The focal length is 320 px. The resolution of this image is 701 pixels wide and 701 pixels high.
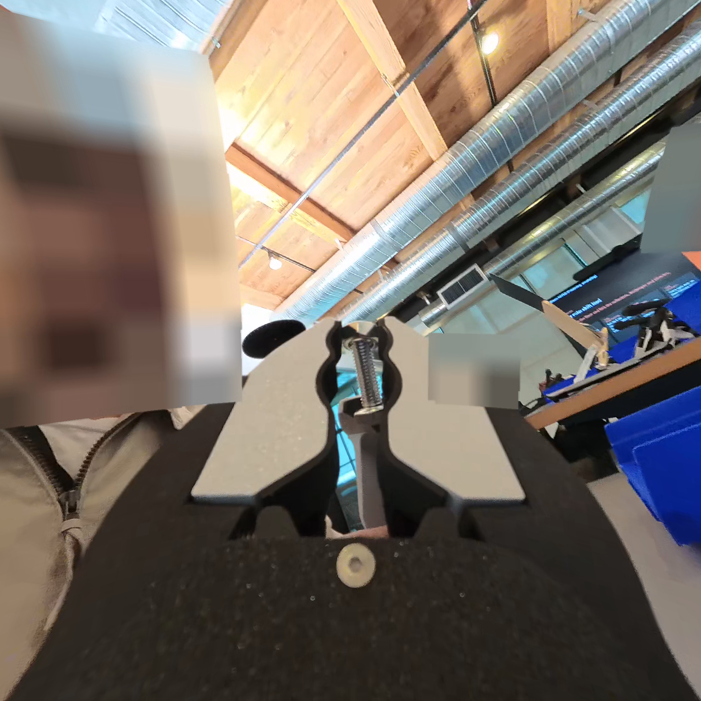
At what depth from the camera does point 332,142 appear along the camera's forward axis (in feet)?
8.668

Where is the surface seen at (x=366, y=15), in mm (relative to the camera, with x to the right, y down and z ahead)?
(93, -1939, 1799)

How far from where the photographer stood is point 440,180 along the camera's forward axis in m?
2.659

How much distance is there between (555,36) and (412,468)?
12.206 feet

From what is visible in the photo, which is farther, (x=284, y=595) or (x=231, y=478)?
(x=231, y=478)

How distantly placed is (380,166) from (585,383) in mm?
2918

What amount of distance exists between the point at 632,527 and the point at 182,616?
501 millimetres

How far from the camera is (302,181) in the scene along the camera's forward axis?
2.880 m

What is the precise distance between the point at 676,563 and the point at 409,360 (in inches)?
14.22

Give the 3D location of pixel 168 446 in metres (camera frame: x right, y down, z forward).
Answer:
(-0.042, 0.022, 0.074)

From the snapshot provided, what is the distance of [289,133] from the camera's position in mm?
2461

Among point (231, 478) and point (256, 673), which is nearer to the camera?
point (256, 673)

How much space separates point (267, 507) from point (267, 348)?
6.324 ft

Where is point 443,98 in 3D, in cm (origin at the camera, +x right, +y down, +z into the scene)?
(78.9, -214.5, 263.4)

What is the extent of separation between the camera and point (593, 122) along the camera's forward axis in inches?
106.81

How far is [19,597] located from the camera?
0.203 metres

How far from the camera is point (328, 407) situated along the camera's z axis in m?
0.092

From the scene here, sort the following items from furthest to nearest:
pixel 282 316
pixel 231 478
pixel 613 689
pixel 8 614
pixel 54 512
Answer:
pixel 282 316, pixel 54 512, pixel 8 614, pixel 231 478, pixel 613 689

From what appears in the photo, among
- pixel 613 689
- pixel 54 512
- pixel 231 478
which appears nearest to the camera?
pixel 613 689

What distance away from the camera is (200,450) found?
0.073 metres

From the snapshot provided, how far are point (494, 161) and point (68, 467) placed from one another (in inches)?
128.60

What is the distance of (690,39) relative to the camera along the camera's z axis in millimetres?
2379
